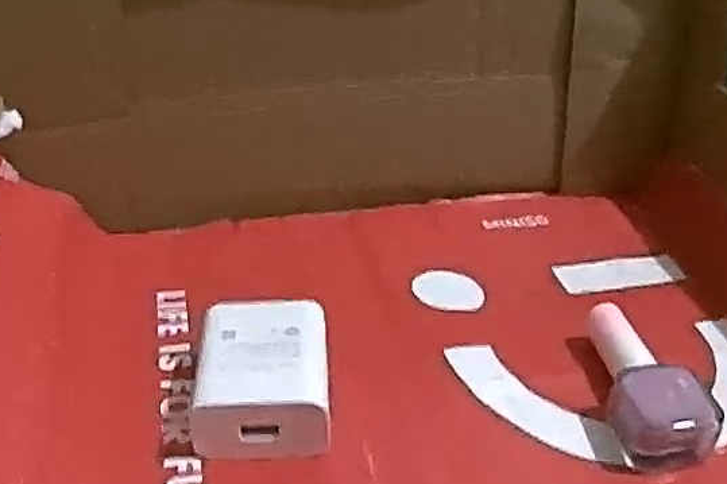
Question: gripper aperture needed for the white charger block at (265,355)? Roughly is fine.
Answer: Around 4 centimeters.

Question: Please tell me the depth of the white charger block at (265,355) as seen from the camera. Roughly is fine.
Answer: Around 28 centimeters.

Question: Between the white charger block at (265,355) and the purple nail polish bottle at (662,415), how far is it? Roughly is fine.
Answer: Around 14 centimeters.

